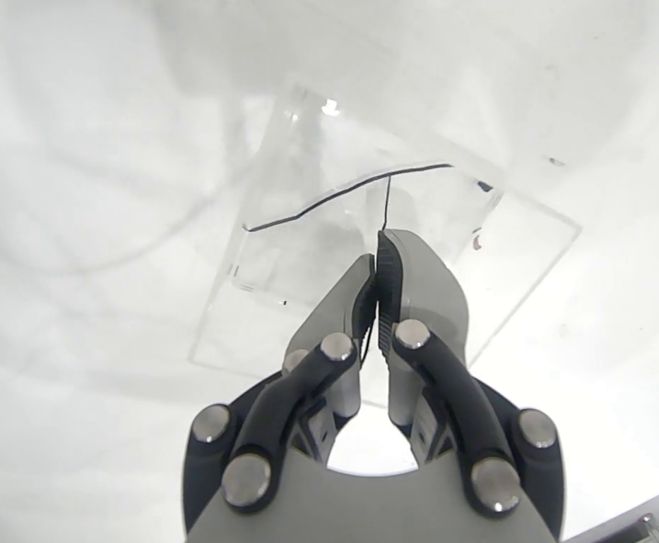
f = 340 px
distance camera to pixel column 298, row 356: 9 centimetres
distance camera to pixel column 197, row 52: 10 centimetres
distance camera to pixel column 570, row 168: 13 centimetres
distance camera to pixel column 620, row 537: 204 centimetres
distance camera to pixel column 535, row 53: 10 centimetres
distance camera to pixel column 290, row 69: 11 centimetres
